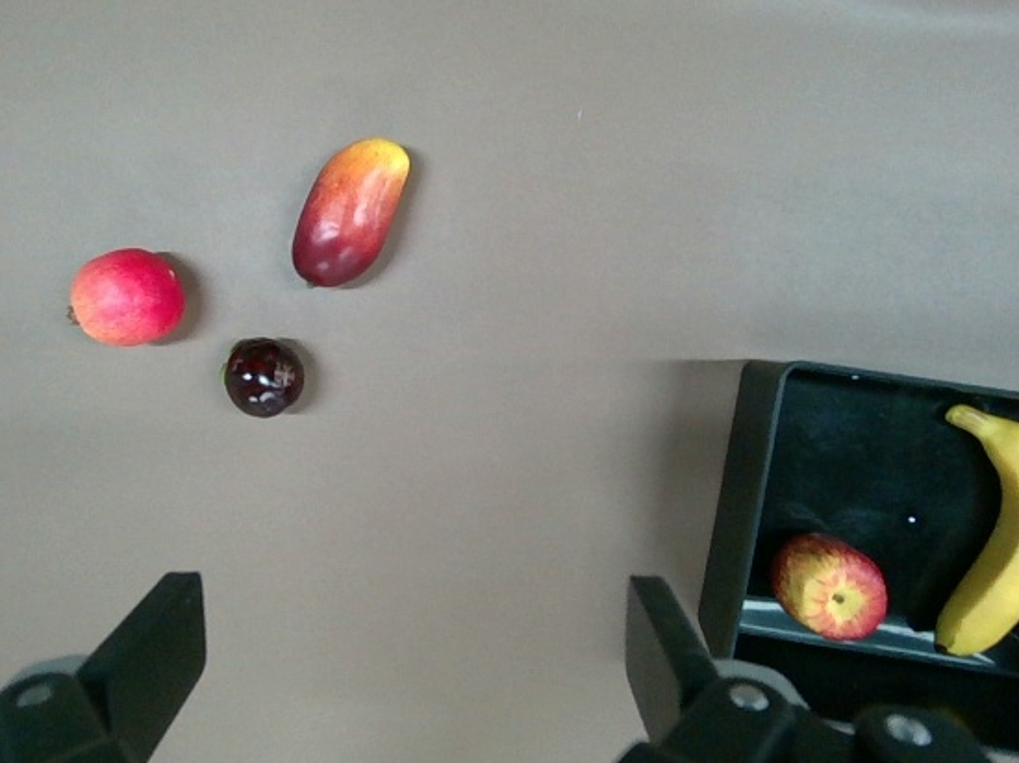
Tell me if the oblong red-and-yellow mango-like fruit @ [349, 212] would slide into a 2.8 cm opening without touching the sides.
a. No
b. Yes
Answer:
a.
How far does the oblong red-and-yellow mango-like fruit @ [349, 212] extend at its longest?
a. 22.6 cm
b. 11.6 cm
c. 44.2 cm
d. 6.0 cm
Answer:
b.
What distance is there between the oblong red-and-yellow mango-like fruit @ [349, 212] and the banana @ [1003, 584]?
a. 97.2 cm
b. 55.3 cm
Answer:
b.
